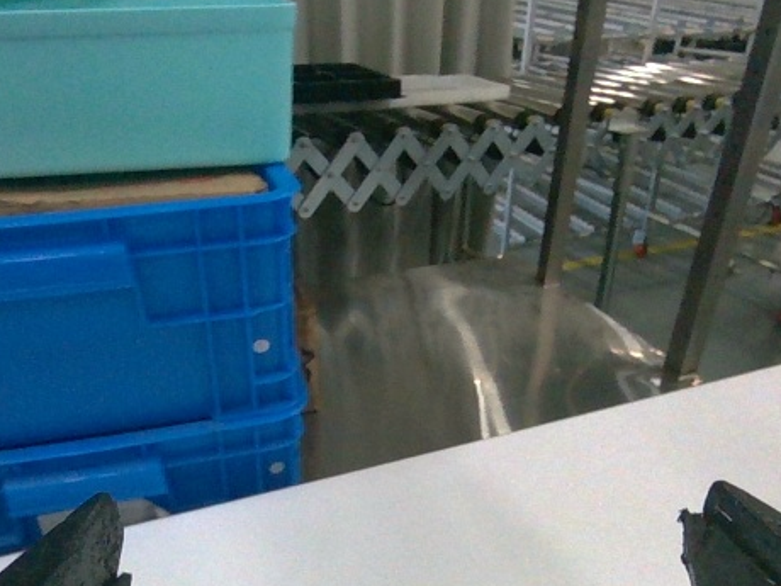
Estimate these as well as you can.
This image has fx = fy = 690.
<question>I want to know the distance between the gripper fingertips and the turquoise box at pixel x=48, y=84. [inches]</question>
<answer>Around 15.9 in.</answer>
